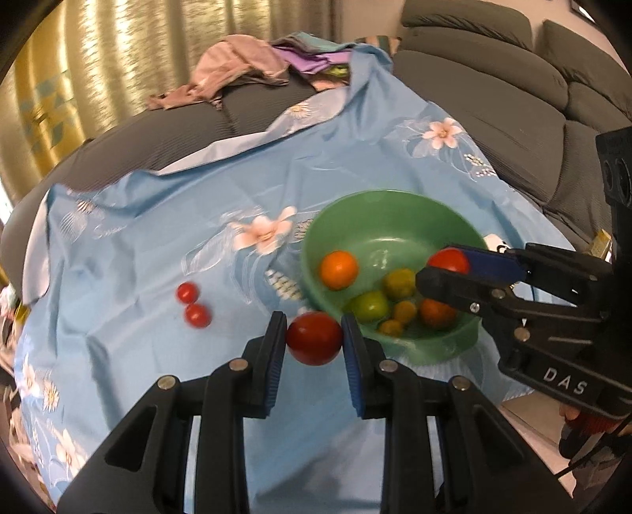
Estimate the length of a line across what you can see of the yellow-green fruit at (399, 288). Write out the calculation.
True span ~ 3.4 cm
Edge pixels: (397, 269), (401, 299)
Span in pixels = sqrt((401 - 397)**2 + (299 - 269)**2) = 30 px
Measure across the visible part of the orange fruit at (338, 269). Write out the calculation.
True span ~ 4.4 cm
Edge pixels: (330, 253), (347, 287)
Span in pixels = sqrt((347 - 330)**2 + (287 - 253)**2) = 38 px
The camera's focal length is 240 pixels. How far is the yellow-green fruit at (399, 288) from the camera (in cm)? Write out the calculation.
Distance = focal length * true span / span in pixels = 240 * 3.4 / 30 = 27.2 cm
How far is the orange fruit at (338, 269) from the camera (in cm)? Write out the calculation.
Distance = focal length * true span / span in pixels = 240 * 4.4 / 38 = 27.8 cm
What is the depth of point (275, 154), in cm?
53.0
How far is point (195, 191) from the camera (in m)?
0.460
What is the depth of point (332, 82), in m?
0.585
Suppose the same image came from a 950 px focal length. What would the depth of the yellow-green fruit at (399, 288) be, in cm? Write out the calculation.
Distance = focal length * true span / span in pixels = 950 * 3.4 / 30 = 107.7 cm
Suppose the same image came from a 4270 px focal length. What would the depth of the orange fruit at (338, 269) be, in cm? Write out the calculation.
Distance = focal length * true span / span in pixels = 4270 * 4.4 / 38 = 494.4 cm
